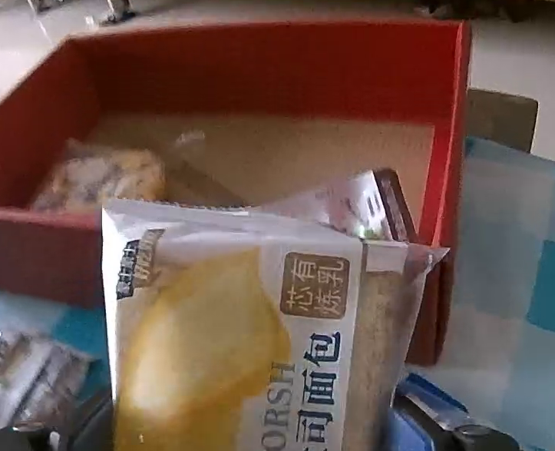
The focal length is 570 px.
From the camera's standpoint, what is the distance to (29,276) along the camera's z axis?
11.19 inches

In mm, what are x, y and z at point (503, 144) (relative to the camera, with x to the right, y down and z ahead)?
(143, -53, 343)

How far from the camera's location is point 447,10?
0.940 meters

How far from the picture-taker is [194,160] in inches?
13.83

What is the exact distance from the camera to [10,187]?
0.344 meters

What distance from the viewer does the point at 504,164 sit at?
1.045 ft

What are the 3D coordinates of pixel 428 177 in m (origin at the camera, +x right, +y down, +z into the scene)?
(0.085, -0.028, 0.314)

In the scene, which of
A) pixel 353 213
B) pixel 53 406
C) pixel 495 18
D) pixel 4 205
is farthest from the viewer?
pixel 495 18

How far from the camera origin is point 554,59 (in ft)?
2.705

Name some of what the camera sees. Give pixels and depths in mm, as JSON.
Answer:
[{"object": "bread packet", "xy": [232, 370], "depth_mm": 125}]

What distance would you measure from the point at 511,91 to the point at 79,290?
718 mm

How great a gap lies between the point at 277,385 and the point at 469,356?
13.8 centimetres

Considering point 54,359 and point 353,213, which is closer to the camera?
point 54,359

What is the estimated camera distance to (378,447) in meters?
0.118

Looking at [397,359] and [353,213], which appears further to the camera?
[353,213]

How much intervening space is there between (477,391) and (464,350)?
0.020m

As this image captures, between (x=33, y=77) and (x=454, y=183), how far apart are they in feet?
0.946

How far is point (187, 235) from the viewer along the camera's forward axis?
141 millimetres
